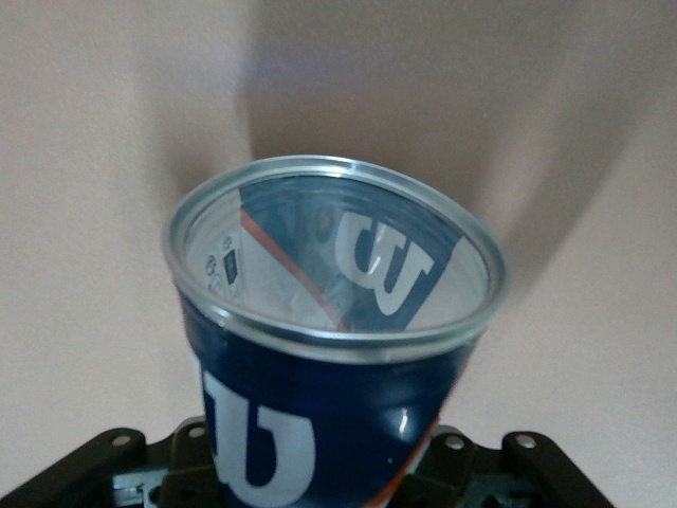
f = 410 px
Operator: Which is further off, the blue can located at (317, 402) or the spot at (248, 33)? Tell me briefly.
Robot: the spot at (248, 33)
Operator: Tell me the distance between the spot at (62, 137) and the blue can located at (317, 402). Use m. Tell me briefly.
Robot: I get 0.114 meters.
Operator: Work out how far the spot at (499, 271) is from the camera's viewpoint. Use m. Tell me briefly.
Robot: Depth: 0.144 meters.
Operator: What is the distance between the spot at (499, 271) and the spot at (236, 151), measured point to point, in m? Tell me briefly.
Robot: I get 0.097 meters.
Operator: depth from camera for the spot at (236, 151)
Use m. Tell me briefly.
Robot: Maybe 0.125 meters.
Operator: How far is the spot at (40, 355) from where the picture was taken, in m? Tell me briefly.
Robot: I'd estimate 0.184 meters.
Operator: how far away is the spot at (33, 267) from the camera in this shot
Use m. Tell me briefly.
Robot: Looks like 0.154 meters.
